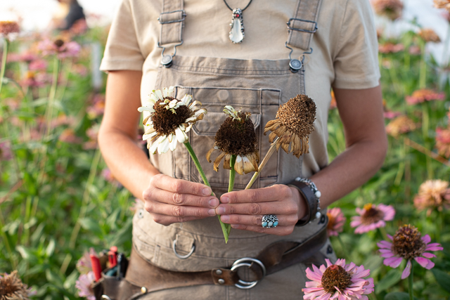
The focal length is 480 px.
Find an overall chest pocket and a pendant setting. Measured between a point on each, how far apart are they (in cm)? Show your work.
Overall chest pocket: pixel (213, 122), depth ≈ 65.7 cm
Pendant setting: pixel (237, 27), depth ≈ 68.5 cm
Difference in the image plane ≈ 14.1 cm
Depth difference = 68.5 - 65.7 = 2.8 cm
Straight-line distance = √(difference in the image plane² + depth difference²) = √(14.1² + 2.8²) = 14.4 cm
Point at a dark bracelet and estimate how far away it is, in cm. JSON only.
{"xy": [309, 200], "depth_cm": 64.7}
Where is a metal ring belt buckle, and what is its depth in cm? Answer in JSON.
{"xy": [248, 265], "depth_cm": 67.3}
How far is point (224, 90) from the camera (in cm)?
66.2
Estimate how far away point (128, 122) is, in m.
0.782
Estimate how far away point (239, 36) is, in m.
0.682
